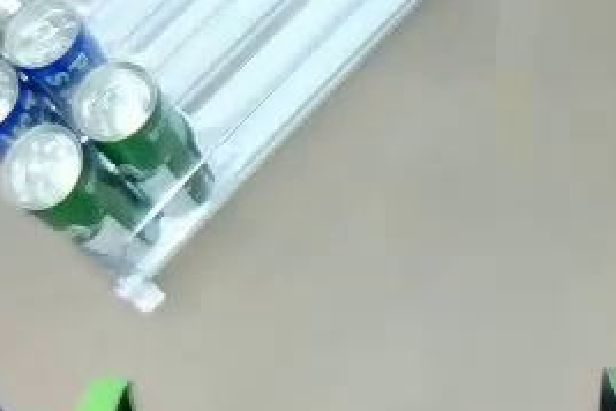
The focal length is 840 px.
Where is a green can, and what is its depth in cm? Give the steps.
Pixel: (121, 109)
Edges: (117, 167), (175, 109)
Span in pixels = √((175 − 117)² + (167 − 109)²) = 82 px
Physical span ≈ 4.9 cm
Distance from the camera = focal length × physical span ÷ span in pixels = 840 × 4.9 ÷ 82 = 50.2 cm
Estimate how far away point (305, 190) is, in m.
0.586
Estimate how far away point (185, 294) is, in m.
0.562
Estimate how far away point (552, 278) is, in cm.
54.4
